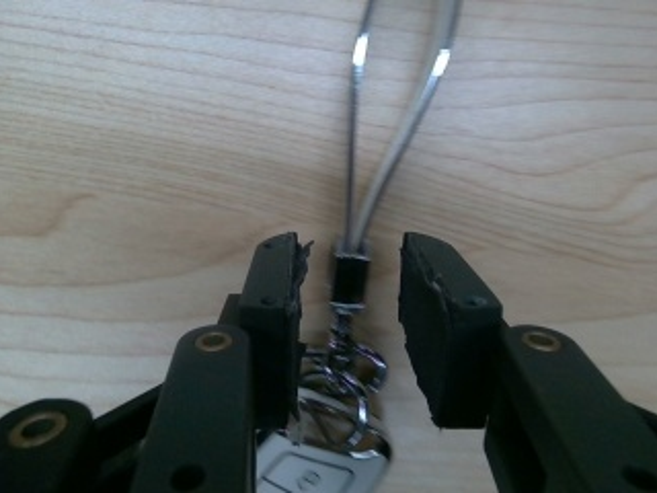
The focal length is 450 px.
Q1. How far away does the small black ferrule at (350, 278) sit from the point where this was shot?
A1. ~11.1 centimeters.

Q2. Estimate how far from the lens the grey fob at (319, 473) is.
A2. ~10.5 centimeters.

Q3. For this image, determine the depth of pixel (113, 87).
A3. ~11.7 centimeters.

Q4. how far is the grey fob at (319, 473) from pixel (171, 124) in real life
A4. ~9.7 centimeters.

Q5. So how far away from us is pixel (467, 241) in this picture?
A5. ~12.9 centimeters.

Q6. How far back from the lens is pixel (452, 210)?
A6. ~12.7 centimeters.

